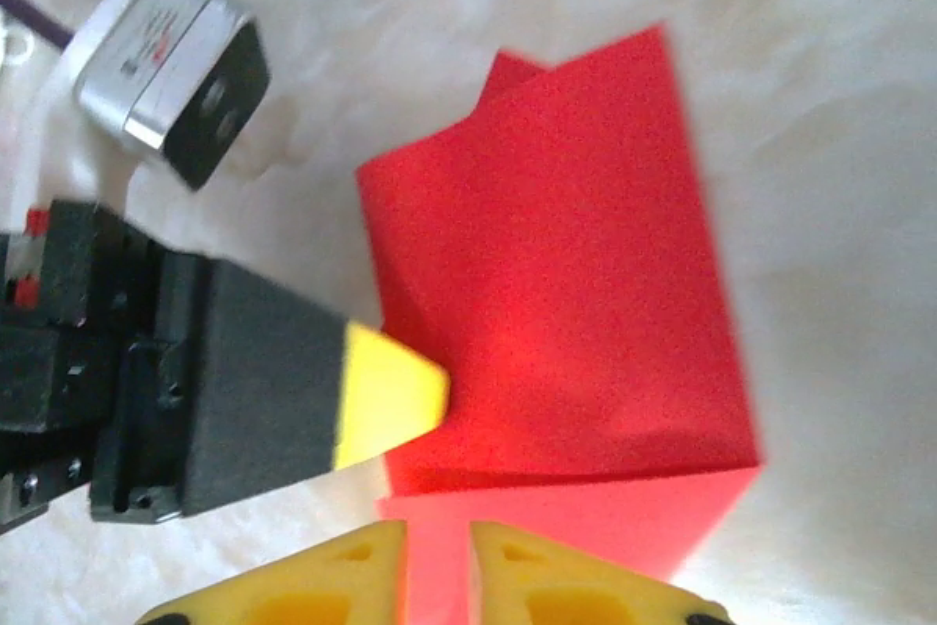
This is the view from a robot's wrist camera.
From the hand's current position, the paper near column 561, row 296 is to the right.
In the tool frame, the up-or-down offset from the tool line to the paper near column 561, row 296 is 0.011 meters up.
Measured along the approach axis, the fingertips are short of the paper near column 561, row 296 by 0.071 meters.
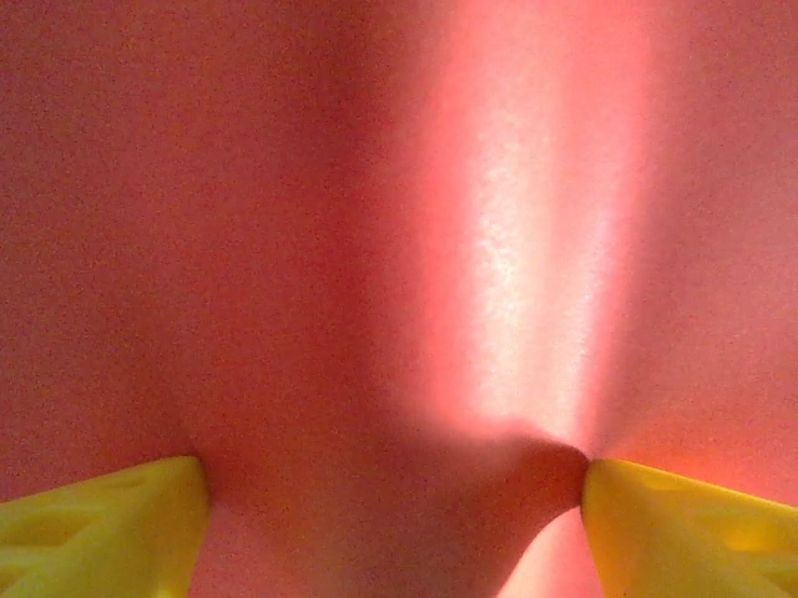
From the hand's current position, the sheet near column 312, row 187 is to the left.
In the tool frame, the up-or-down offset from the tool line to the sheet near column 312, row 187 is 0.056 meters up.
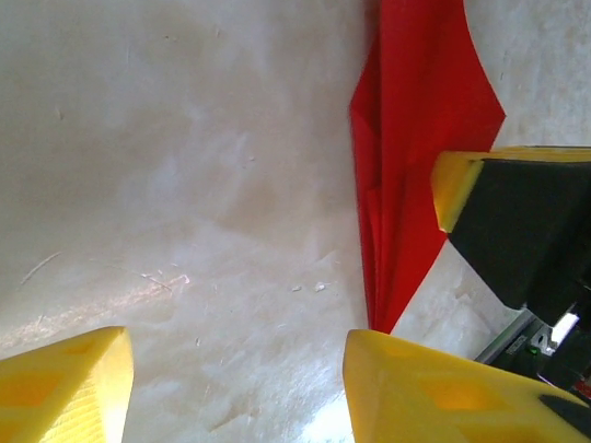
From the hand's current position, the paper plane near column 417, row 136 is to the right.
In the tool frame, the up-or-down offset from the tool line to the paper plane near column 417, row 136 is 0.008 meters up.
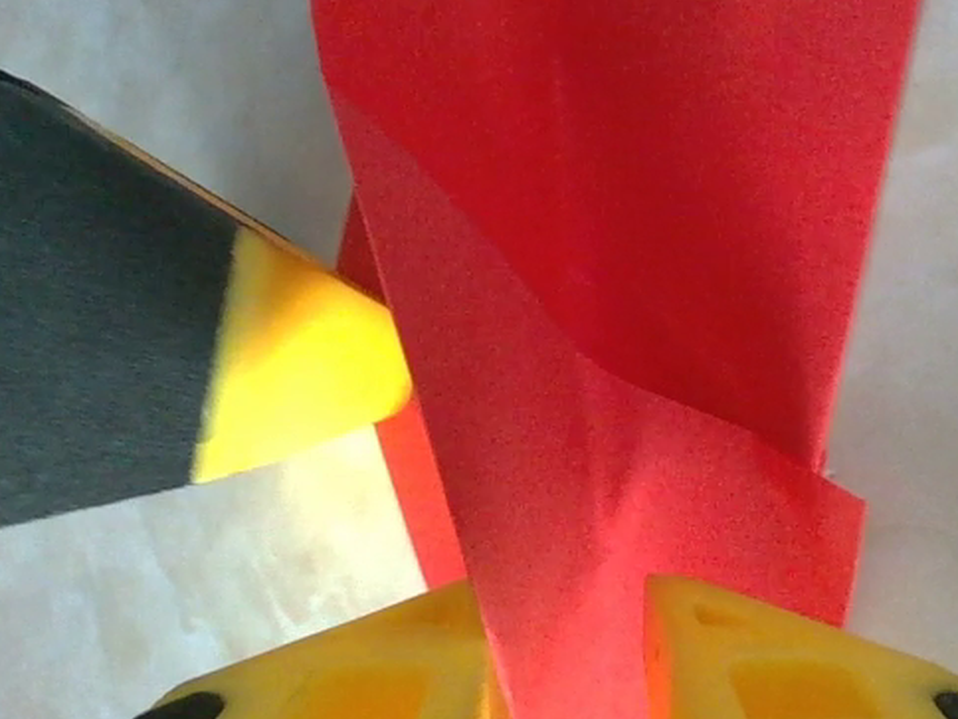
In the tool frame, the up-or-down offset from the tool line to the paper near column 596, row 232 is 0.033 meters up.
